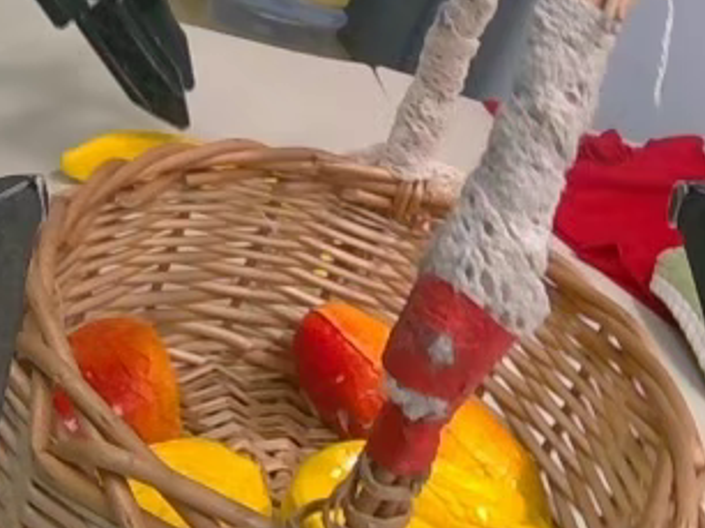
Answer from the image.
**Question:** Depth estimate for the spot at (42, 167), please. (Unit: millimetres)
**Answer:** 429 millimetres.

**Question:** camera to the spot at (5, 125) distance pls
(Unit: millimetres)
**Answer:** 451 millimetres.

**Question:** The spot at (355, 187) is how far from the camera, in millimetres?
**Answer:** 318 millimetres.

